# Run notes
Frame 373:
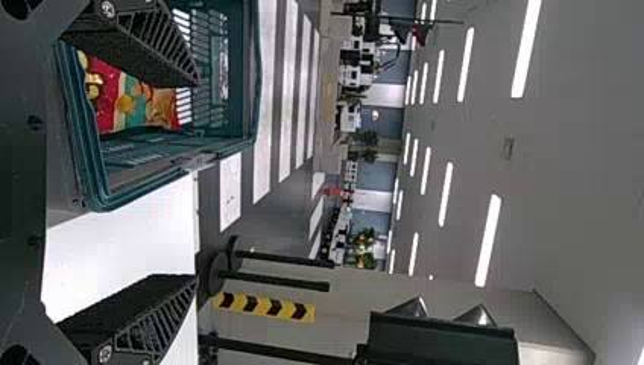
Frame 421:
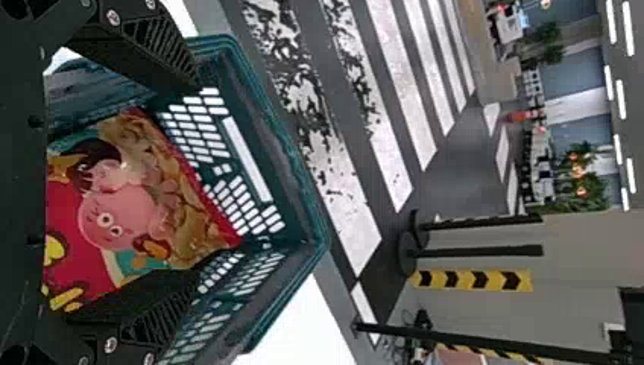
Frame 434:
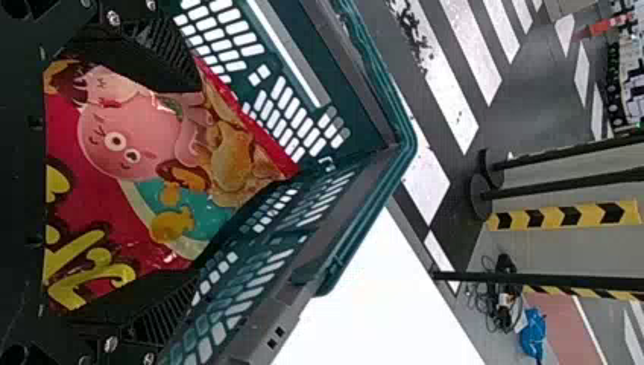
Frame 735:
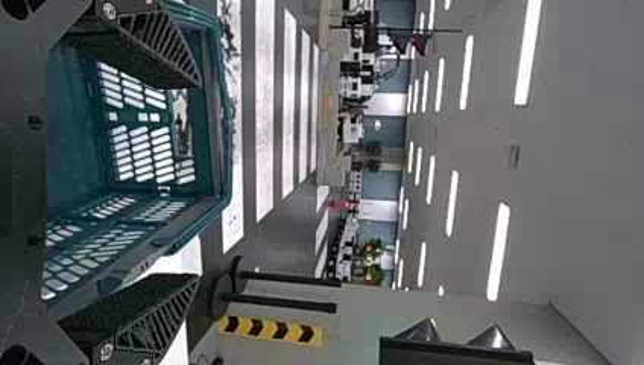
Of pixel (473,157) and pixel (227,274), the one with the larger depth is pixel (473,157).
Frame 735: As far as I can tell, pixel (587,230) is 2.43 m from the camera.
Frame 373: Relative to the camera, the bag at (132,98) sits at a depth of 0.36 m.
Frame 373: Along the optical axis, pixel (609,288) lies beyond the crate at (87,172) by 1.91 m.
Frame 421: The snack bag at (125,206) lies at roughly 0.26 m from the camera.
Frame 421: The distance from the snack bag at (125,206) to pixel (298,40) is 1.76 m.
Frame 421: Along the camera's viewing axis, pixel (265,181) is 0.31 m out.
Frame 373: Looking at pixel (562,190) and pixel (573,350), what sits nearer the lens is pixel (573,350).
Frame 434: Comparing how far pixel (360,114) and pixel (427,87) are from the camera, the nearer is pixel (360,114).
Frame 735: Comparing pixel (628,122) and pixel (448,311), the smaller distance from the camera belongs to pixel (628,122).
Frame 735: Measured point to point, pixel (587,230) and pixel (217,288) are 2.76 m apart.
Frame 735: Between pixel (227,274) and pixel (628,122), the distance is 2.94 m.
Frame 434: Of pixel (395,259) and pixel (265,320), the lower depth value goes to pixel (265,320).
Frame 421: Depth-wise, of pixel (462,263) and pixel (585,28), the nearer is pixel (462,263).
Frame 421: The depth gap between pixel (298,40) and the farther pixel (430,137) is 1.49 m.
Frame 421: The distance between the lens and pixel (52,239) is 0.23 m.
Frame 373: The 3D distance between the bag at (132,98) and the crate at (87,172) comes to 0.19 m.
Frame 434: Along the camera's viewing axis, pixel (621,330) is 4.41 m out.
